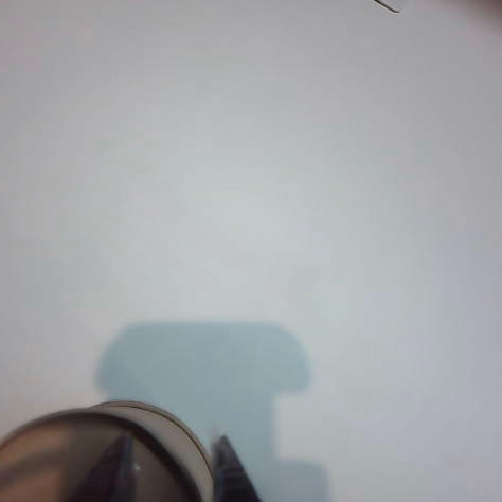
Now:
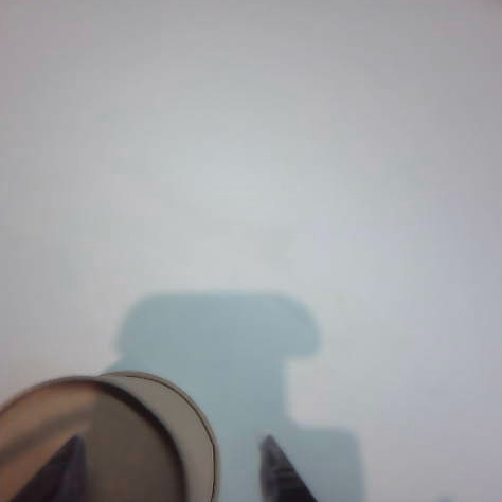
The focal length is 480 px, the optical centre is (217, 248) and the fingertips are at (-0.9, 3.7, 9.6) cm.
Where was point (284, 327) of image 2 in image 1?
[281, 363]
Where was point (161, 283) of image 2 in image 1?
[163, 306]
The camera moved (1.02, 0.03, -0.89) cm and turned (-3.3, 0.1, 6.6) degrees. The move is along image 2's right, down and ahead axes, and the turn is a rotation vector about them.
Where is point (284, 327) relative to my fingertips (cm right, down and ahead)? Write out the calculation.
Same point in image 1: (281, 363)
Lens distortion: small
Without the rotation = (281, 363) rotated by (3.3, -0.1, -6.6) degrees = (290, 326)
Parallax in x = 290 - 284 = 6 px, too small to triangulate
Depth ≈ 21.7 cm
Right of the camera = (x - centre x) · depth / focal length = (284 - 217) · 21.7 / 480 = 3.0 cm
Down from the camera = (y - centre y) · depth / focal length = (327 - 248) · 21.7 / 480 = 3.6 cm
Offset = (right, down, depth) - fingertips = (3.0, 3.6, 21.7) - (-0.9, 3.7, 9.6) = (3.9, -0.1, 12.1) cm
Between the fingers? no
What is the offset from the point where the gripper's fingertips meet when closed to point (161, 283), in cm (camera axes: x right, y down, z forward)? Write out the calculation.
Same point in image 1: (163, 306)
Lens distortion: small
Without the rotation = (163, 306) rotated by (3.3, -0.1, -6.6) degrees = (168, 284)
Parallax in x = 168 - 161 = 7 px, too small to triangulate
Depth ≈ 22.1 cm
Right of the camera = (x - centre x) · depth / focal length = (161 - 217) · 22.1 / 480 = -2.6 cm
Down from the camera = (y - centre y) · depth / focal length = (283 - 248) · 22.1 / 480 = 1.6 cm
Offset = (right, down, depth) - fingertips = (-2.6, 1.6, 22.1) - (-0.9, 3.7, 9.6) = (-1.7, -2.1, 12.5) cm
Between the fingers? no
